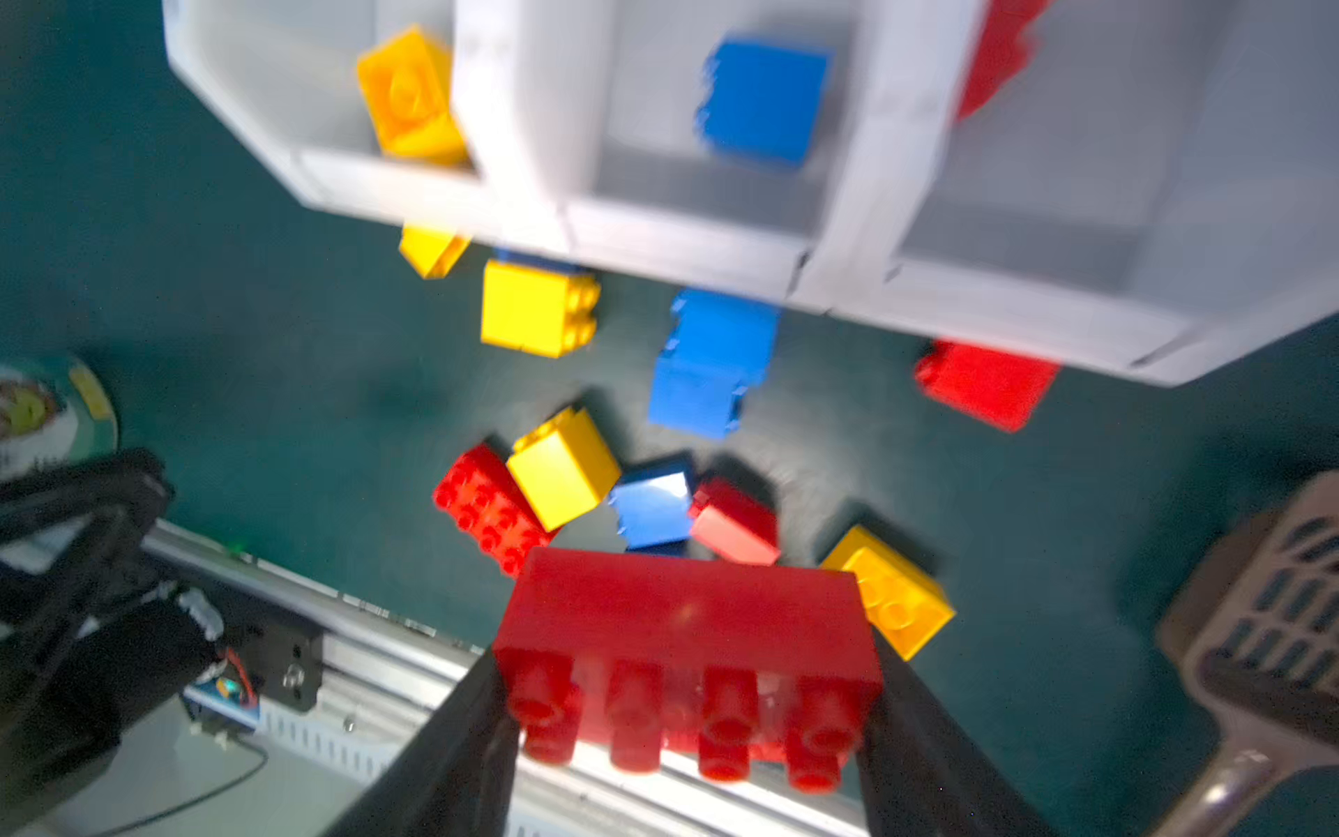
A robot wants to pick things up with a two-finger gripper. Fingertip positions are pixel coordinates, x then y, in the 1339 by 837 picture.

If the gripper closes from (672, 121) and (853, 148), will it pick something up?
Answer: No

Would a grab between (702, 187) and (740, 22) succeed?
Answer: Yes

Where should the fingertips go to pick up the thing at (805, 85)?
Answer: [[729, 192], [781, 28]]

